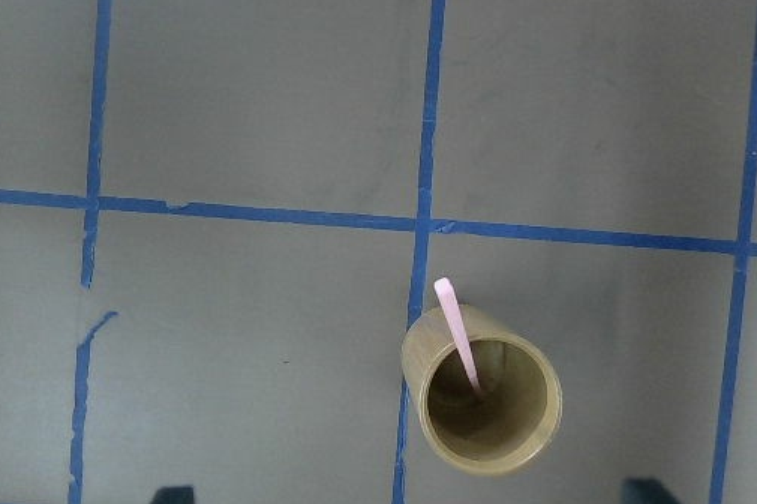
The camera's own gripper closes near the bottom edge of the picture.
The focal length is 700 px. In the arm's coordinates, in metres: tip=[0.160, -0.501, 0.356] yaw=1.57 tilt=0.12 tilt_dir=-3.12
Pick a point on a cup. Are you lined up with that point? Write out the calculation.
Cup: pixel (490, 434)
Spot straight below the gripper: (372, 330)
Gap right in the picture: about 0.072 m
Gap up in the picture: about -0.059 m
Picture right, in the arm's axes = (cos(yaw), sin(yaw)) = (cos(1.57), sin(1.57)) = (0.001, 1.000)
Picture up, in the arm's axes = (-sin(yaw), cos(yaw)) = (-1.000, 0.001)
Move = gap right * picture right + gap up * picture up = 0.072 * (0.001, 1.000) + (-0.059) * (-1.000, 0.001) = (0.059, 0.072) m
Target = tip + move = (0.160, -0.501) + (0.059, 0.072) = (0.219, -0.429) m
Length of the move = sqrt(0.059^2 + 0.072^2) = 0.093 m
Lined up (within 0.02 m)? 0.093 >= 0.02, so no
